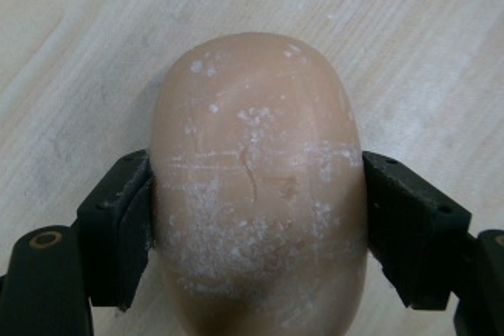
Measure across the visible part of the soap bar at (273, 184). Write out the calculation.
True size: about 5.2 cm
Opposite edges: (154, 190), (362, 181)
Apparent size = sqrt((362 - 154)^2 + (190 - 181)^2) = 208 px
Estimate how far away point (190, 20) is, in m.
0.119
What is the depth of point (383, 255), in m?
0.083
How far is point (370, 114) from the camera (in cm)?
11.9
